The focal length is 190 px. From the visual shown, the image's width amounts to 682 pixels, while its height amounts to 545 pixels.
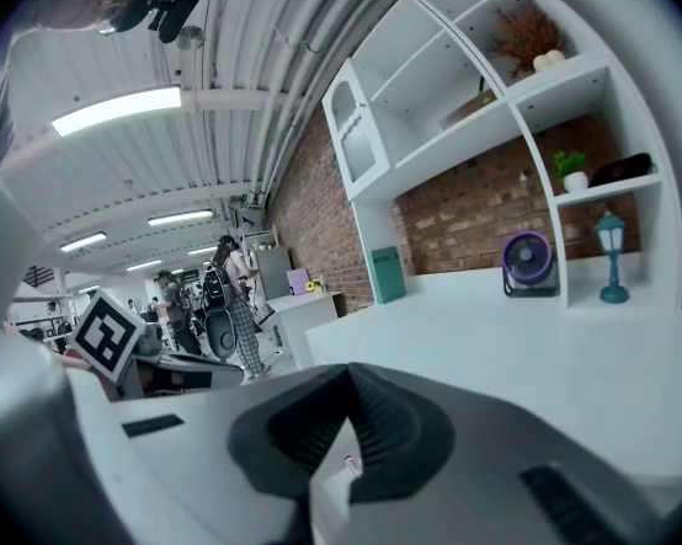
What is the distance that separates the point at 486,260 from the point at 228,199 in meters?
4.13

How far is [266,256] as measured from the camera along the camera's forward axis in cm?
267.2

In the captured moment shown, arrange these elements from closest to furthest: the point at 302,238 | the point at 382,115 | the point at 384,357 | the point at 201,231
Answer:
the point at 384,357
the point at 382,115
the point at 302,238
the point at 201,231

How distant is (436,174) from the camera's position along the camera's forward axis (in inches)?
26.47

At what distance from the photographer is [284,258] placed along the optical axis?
9.235 feet

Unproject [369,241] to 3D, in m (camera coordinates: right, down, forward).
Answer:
(0.135, -0.145, 0.856)

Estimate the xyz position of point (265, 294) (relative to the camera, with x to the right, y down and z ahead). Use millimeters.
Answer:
(-1103, 323, 2606)

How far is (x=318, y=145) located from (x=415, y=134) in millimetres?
1176

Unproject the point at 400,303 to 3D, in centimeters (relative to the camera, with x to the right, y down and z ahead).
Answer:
(25.7, 13.4, 77.0)

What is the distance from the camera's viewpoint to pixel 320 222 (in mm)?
1815

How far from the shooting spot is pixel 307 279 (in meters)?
2.40

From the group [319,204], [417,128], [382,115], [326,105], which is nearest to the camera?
[382,115]

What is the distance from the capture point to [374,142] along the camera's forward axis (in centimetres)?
60.1

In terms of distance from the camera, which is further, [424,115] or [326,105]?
[326,105]

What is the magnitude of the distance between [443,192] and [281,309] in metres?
1.45

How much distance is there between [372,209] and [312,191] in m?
1.18

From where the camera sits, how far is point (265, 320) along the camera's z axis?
7.342 feet

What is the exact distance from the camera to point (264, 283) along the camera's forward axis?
261.7 centimetres

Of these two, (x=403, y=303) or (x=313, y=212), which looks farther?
(x=313, y=212)

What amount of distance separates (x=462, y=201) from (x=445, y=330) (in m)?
0.58

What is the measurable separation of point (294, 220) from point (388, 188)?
1.89 meters

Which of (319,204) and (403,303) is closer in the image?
(403,303)

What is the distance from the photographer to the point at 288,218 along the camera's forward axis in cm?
264.4
